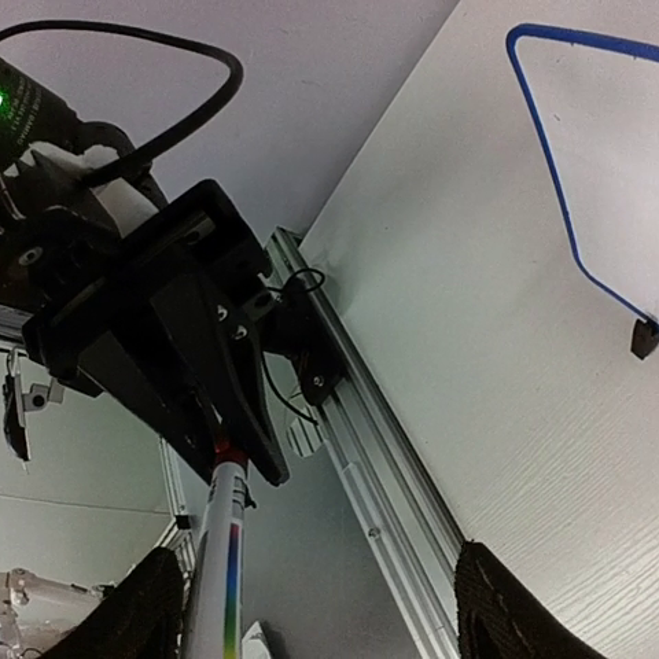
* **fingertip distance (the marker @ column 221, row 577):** 2.3 cm.
